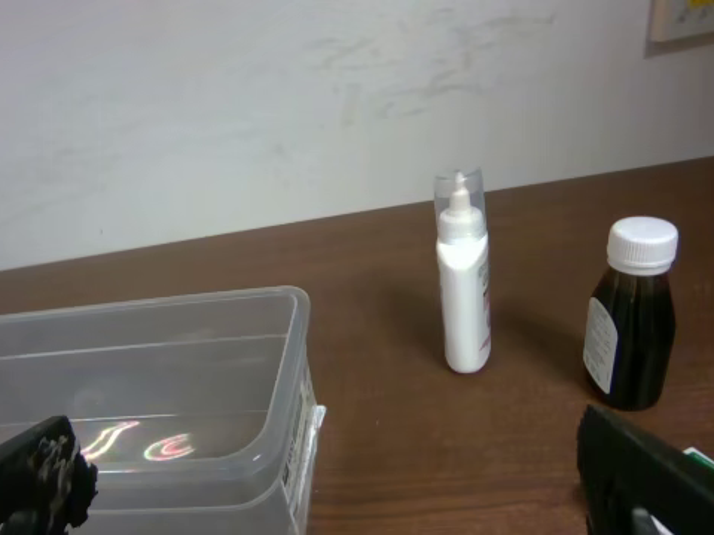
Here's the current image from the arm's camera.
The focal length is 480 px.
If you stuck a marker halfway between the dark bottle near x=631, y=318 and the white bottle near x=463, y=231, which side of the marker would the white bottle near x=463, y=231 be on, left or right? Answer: Left.
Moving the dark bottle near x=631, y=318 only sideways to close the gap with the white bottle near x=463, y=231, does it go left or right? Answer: Left.
